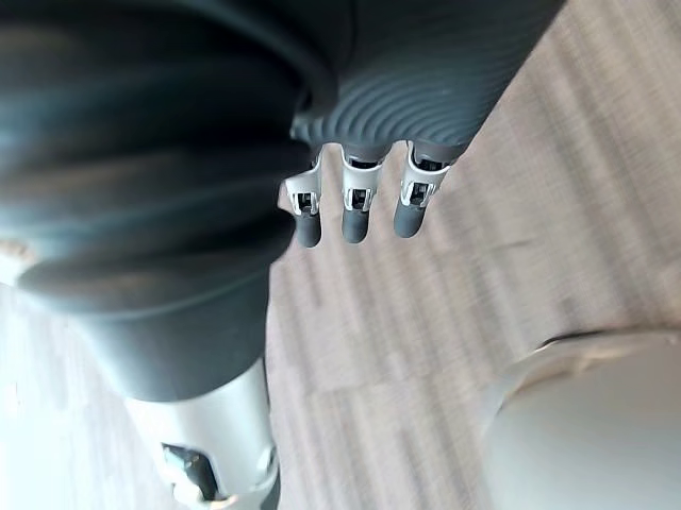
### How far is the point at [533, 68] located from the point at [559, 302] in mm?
Somewhere around 361 millimeters.

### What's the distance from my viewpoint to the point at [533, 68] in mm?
That's 493 millimeters.

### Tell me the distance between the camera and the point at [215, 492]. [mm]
69 millimeters from the camera.

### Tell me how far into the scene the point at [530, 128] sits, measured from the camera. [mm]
495 millimeters, roughly.

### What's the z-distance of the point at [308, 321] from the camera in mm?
About 712 millimeters.

